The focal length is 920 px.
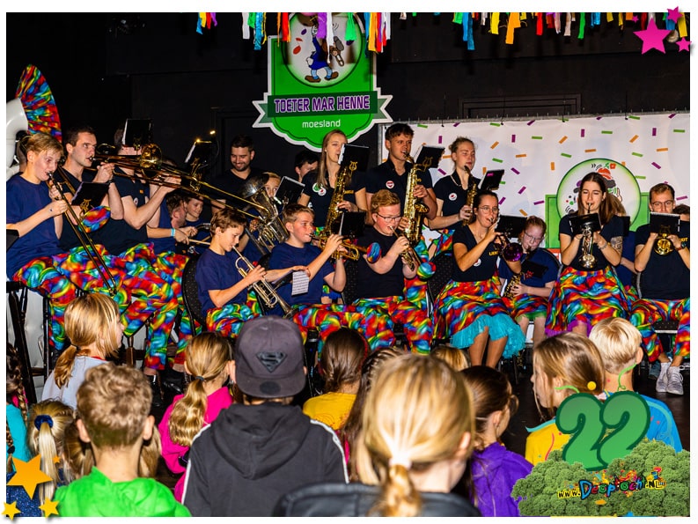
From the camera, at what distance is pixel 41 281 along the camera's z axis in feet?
16.1

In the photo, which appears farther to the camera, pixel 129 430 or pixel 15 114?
pixel 15 114

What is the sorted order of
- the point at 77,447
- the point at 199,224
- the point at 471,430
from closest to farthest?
1. the point at 471,430
2. the point at 77,447
3. the point at 199,224

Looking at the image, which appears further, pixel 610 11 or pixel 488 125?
pixel 488 125

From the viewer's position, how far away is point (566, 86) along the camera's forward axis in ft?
25.8

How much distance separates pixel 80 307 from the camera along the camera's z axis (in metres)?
3.31

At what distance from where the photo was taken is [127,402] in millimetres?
2170

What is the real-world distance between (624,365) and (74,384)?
1893 mm

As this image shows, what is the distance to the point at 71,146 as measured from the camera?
537cm

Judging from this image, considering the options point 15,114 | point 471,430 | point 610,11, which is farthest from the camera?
point 15,114

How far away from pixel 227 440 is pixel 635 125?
19.1ft

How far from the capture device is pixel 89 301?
3328 millimetres

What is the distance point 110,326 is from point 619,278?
156 inches

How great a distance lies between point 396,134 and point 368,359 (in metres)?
3.86

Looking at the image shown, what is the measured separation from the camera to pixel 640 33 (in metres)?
3.69

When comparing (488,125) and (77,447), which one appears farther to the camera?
(488,125)

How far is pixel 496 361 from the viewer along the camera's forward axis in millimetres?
5786

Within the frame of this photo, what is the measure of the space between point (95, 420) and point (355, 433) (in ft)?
2.24

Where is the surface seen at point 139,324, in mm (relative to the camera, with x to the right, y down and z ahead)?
(-1252, 373, 5495)

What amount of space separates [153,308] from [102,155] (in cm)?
96

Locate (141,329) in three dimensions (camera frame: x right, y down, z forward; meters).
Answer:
(-1.50, 0.49, 6.66)

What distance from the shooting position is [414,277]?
568 centimetres

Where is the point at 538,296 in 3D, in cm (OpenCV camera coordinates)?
(133, 24, 645)
